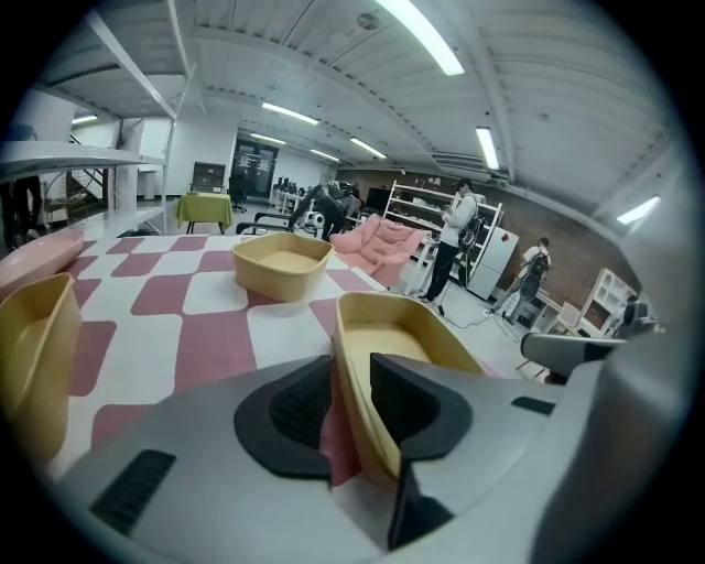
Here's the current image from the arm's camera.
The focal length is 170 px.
Please determine whether the surface at x=223, y=198 is closer to the camera than the surface at x=270, y=129. Answer yes or no. Answer: yes
Of the surface at x=218, y=348 and the surface at x=216, y=148, which one is farther from the camera? Answer: surface at x=216, y=148
Are the camera and the surface at x=430, y=343 separated by more than 0.31 m? Answer yes or no. Answer: no
Please tell me whether the surface at x=427, y=216 or the surface at x=303, y=245 is farther from the camera. Answer: surface at x=427, y=216
